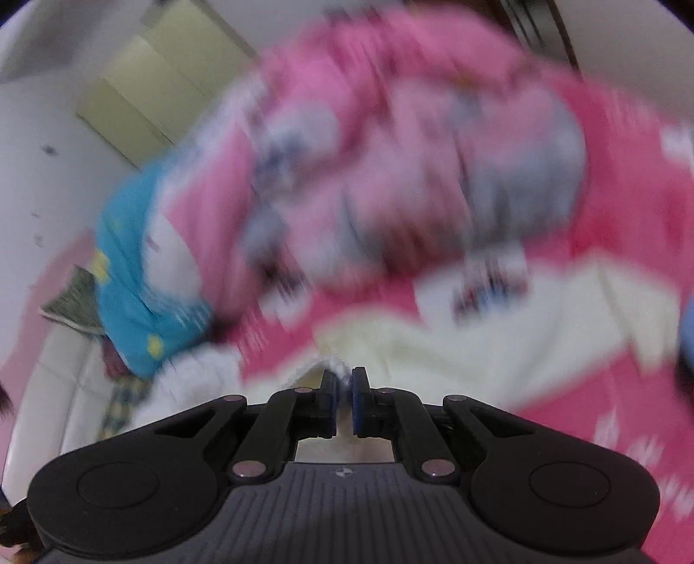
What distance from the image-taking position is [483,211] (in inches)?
16.09

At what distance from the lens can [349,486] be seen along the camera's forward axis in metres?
0.06

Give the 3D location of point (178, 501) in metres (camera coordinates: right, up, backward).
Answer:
(-0.031, -0.037, -0.045)

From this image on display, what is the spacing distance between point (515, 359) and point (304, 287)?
491 millimetres

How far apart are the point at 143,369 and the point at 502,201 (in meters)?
0.91

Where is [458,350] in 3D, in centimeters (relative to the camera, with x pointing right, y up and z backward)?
(14.5, -6.5, -39.8)

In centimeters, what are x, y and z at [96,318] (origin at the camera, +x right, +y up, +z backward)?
(-92.2, -7.1, -94.1)

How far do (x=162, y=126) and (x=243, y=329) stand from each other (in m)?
1.52

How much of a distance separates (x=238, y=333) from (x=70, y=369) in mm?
773

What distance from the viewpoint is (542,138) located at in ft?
1.43

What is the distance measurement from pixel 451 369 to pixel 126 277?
839mm

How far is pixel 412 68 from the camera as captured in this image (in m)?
0.65

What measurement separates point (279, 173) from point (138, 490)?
0.70 meters

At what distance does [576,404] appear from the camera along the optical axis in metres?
0.30

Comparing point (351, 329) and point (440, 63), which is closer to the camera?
point (351, 329)

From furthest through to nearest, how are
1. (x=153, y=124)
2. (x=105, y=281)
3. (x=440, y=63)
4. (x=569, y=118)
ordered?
(x=153, y=124)
(x=105, y=281)
(x=440, y=63)
(x=569, y=118)

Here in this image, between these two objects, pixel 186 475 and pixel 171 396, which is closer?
pixel 186 475

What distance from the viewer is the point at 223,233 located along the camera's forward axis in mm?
650

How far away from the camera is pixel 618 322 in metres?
0.30

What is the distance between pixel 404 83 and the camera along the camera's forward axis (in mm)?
667

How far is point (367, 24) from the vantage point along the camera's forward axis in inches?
25.99

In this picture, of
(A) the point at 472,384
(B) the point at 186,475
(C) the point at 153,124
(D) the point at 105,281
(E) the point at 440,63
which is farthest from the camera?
(C) the point at 153,124

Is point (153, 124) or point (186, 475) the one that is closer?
point (186, 475)
